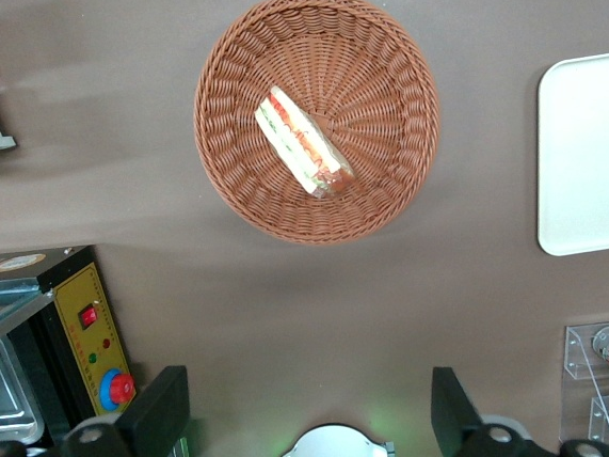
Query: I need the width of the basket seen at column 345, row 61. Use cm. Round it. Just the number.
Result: 29
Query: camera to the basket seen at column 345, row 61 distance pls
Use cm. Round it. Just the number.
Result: 51
